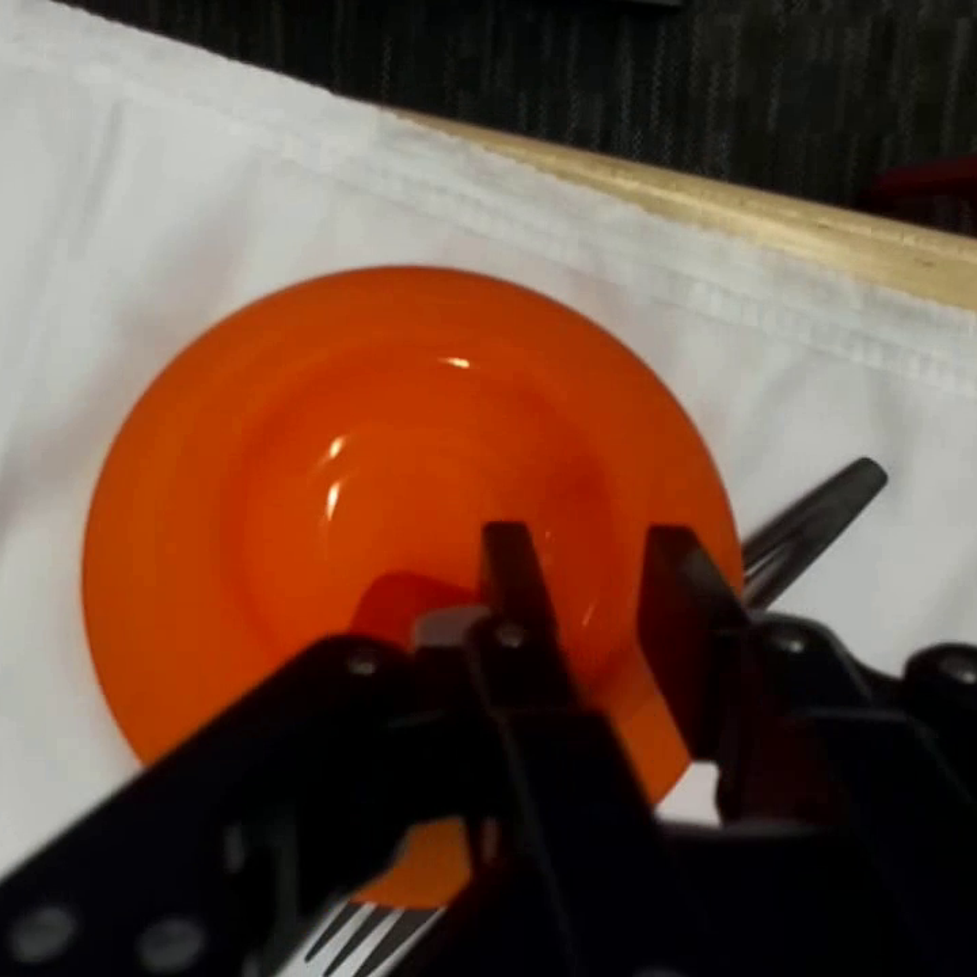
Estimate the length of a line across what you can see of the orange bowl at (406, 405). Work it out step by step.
Physical size ≈ 12.8 cm
Opposite edges: (92, 501), (737, 548)
Size in the image = √((737 − 92)² + (548 − 501)²) = 647 px
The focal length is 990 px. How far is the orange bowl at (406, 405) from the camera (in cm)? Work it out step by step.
Distance from the camera = focal length × physical size / size in the image = 990 × 12.8 / 647 = 19.6 cm
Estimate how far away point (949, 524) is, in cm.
21.5
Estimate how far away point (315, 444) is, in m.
0.206
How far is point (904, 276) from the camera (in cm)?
21.3
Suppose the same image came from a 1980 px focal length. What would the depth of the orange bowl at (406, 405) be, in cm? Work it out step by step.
Distance from the camera = focal length × physical size / size in the image = 1980 × 12.8 / 647 = 39.2 cm
